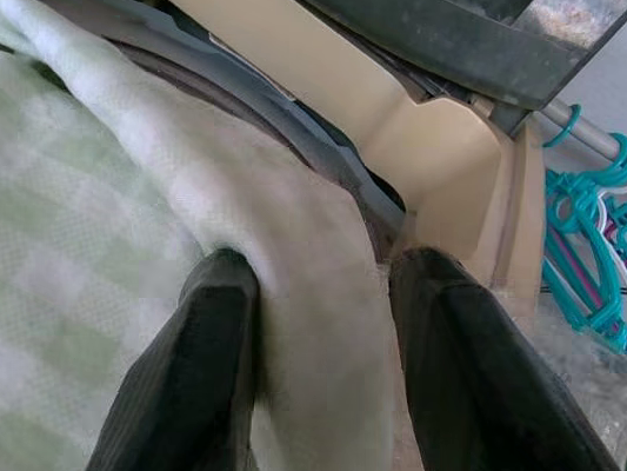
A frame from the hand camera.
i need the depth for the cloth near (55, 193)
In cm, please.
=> 10.7
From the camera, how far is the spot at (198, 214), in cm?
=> 8.6
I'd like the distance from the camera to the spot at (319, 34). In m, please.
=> 0.383
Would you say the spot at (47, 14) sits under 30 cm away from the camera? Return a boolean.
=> true
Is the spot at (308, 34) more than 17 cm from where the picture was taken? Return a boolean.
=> true
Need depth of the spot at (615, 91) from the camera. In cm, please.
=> 47.6
